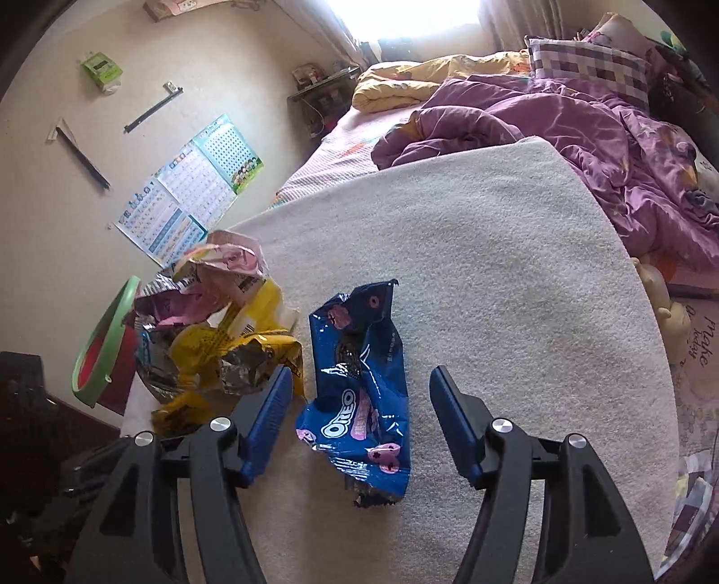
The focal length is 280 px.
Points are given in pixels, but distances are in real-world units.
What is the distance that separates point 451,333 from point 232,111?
2327 mm

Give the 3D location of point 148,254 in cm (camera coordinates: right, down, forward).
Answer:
(-124.1, -28.4, 125.3)

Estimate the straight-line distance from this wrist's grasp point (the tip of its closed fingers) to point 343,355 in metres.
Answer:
0.02

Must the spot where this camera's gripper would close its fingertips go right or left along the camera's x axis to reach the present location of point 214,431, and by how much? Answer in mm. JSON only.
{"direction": "left", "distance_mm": 46}

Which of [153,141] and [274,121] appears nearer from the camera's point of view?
[153,141]

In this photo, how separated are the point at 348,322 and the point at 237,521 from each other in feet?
0.40

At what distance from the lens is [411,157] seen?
615mm

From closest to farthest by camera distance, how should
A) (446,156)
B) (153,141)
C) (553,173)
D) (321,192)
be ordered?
(553,173) → (446,156) → (321,192) → (153,141)

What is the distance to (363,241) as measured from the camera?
0.754ft

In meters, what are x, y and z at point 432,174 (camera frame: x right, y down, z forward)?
(0.071, -0.126, 0.244)

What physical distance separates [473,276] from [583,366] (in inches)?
3.54

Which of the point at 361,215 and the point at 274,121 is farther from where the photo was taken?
the point at 274,121

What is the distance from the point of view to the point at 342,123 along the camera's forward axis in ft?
4.80

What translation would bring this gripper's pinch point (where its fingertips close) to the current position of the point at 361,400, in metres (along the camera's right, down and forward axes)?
(-0.001, 0.012, 0.002)

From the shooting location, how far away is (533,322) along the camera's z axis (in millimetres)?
134

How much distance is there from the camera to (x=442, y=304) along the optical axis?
0.547ft

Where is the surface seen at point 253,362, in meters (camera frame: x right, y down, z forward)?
(-0.061, 0.034, 0.148)

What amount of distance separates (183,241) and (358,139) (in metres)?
1.21

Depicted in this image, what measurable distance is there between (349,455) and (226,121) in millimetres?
2283

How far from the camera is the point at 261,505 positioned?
136mm

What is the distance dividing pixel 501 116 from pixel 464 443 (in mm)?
965

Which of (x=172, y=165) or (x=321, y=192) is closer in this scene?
(x=321, y=192)

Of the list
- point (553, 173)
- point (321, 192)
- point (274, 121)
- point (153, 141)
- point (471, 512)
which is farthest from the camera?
point (274, 121)

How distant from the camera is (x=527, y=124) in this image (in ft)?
2.00

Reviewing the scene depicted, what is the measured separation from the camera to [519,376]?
12.3cm

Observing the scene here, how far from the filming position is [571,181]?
6.66 inches

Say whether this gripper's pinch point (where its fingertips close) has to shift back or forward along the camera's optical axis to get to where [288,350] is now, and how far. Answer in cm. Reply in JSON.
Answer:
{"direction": "forward", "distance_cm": 2.9}
